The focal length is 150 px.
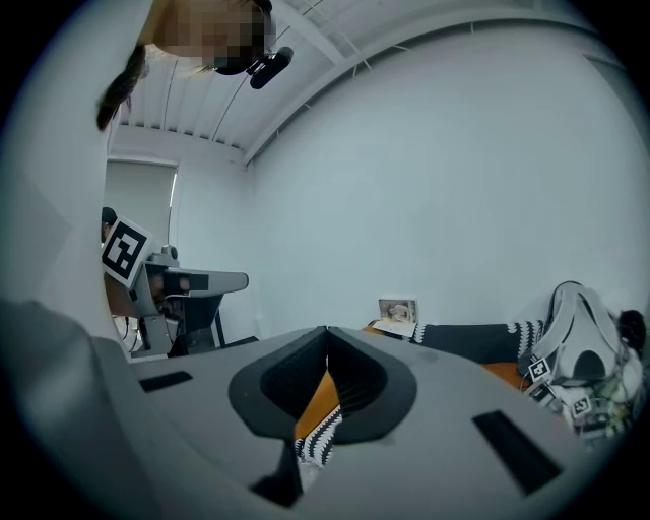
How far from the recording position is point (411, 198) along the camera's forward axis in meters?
0.754

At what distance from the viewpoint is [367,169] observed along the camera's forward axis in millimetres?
921

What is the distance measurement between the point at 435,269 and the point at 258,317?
2.106 meters

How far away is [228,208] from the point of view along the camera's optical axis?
1934mm

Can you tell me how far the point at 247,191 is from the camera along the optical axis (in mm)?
2165

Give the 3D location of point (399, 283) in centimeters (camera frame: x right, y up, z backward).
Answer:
(42.1, -15.9, -81.8)

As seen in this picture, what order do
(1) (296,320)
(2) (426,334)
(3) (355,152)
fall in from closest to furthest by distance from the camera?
(2) (426,334) → (3) (355,152) → (1) (296,320)

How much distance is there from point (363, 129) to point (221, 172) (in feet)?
6.807

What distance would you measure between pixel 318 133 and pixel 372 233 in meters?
1.096

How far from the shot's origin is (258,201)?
6.447 ft

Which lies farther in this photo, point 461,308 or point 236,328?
point 236,328

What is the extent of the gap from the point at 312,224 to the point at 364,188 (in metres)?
0.522

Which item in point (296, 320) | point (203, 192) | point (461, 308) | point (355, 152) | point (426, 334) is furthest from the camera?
point (203, 192)

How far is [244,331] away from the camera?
1.828m

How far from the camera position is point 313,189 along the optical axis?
49.37 inches

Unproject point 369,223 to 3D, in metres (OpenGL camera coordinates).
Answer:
(0.272, 0.203, -0.935)

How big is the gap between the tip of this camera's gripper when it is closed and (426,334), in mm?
852

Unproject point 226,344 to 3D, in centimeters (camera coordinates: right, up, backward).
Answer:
(-128.0, -114.9, -161.6)

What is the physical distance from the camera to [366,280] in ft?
3.148

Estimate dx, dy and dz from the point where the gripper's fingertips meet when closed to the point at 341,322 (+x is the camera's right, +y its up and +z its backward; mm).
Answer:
(126, -448, -990)

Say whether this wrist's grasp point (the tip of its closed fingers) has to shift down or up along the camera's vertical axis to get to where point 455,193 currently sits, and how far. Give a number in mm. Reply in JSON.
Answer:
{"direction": "up", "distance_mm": 366}

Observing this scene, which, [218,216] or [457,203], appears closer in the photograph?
[457,203]

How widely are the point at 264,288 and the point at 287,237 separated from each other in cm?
84.4

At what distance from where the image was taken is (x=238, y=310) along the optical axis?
71.25 inches

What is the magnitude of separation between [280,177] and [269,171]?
0.351m

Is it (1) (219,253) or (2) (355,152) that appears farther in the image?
(1) (219,253)

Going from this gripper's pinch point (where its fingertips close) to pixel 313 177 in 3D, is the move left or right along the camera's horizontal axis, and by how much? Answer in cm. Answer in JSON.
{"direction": "left", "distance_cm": 10.3}
